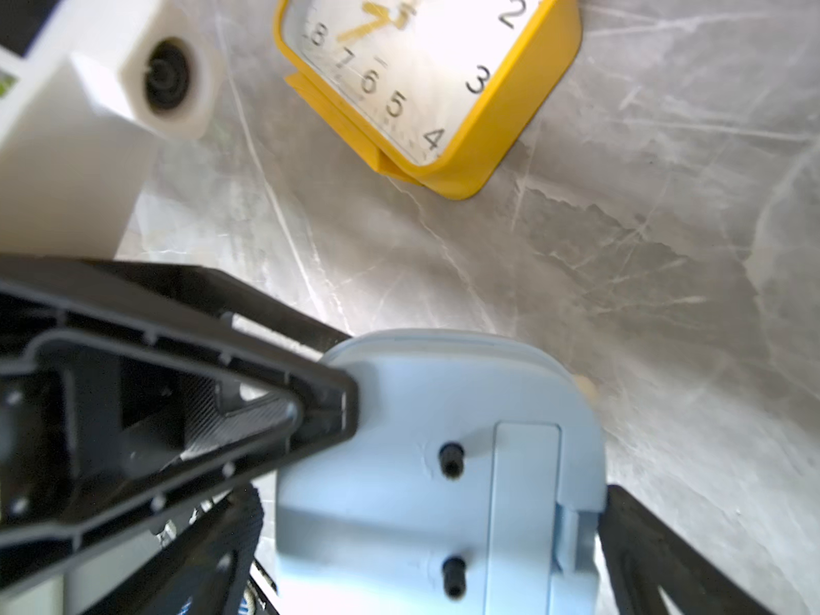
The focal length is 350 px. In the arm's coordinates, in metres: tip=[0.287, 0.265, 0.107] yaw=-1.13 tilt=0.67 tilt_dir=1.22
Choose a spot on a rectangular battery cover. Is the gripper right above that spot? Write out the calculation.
Rectangular battery cover: at (523, 512)
Spot straight below the gripper: (428, 503)
Offset right in the image ≈ 0.025 m
Offset up in the image ≈ 0.004 m
Image right, in the arm's axes = (cos(yaw), sin(yaw)) = (cos(-1.13), sin(-1.13)) = (0.427, -0.904)
Image up, in the arm's axes = (-sin(yaw), cos(yaw)) = (0.904, 0.427)
Move = offset right × image right + offset up × image up = 0.025 × (0.427, -0.904) + 0.004 × (0.904, 0.427) = (0.014, -0.021) m
Target = tip + move = (0.287, 0.265) + (0.014, -0.021) = (0.301, 0.244) m
Length of the move = √(0.014² + (-0.021)²) = 0.025 m
Lined up (within 0.02 m)? 0.025 ≥ 0.02, so no
